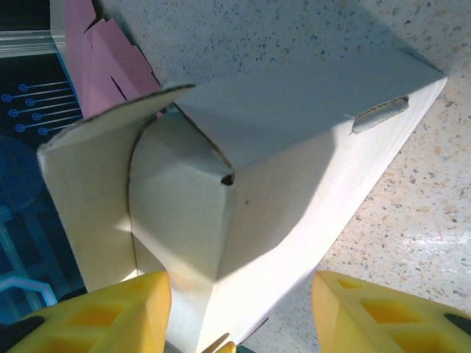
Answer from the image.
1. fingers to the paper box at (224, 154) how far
2.0 inches.
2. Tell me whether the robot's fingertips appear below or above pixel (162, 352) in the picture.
Above.
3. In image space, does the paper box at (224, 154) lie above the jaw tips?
Yes.
